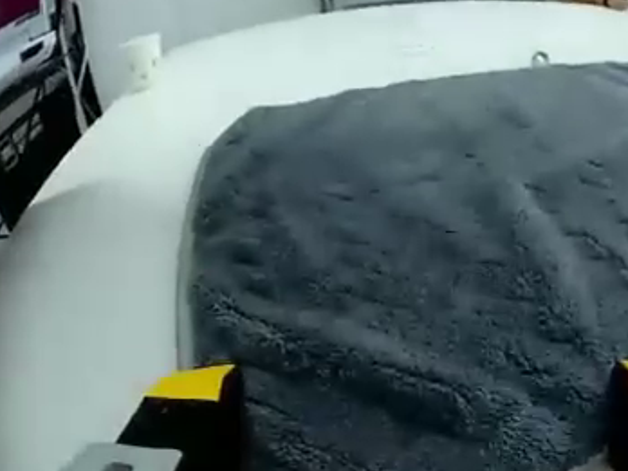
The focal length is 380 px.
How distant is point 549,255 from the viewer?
136 mm

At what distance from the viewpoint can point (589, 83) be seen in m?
0.278

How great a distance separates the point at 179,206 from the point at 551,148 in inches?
9.46

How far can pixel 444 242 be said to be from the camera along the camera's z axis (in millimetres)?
155

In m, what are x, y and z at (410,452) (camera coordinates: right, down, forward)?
(0.024, 0.065, 0.098)

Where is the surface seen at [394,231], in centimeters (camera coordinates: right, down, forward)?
(3.5, -0.2, 16.7)

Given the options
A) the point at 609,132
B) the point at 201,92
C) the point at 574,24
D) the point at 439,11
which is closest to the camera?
the point at 609,132

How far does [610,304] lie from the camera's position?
112 mm

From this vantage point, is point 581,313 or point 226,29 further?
point 226,29

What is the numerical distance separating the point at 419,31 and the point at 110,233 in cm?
56.1

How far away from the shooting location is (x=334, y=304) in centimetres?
14.2

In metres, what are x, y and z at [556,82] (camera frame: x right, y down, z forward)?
(0.224, -0.147, 0.288)

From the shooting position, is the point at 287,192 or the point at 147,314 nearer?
the point at 147,314

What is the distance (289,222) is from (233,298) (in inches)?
2.00

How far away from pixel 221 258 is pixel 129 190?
0.500 feet

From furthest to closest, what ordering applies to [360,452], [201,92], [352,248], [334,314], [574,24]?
[574,24], [201,92], [352,248], [334,314], [360,452]

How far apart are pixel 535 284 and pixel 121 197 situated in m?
0.278

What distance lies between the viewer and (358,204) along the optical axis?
0.188m

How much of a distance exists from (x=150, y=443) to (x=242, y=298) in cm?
7.7

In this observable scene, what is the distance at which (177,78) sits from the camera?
560 mm

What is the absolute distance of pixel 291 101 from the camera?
13.96 inches

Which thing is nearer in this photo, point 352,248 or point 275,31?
point 352,248

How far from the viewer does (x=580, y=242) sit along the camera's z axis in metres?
0.136
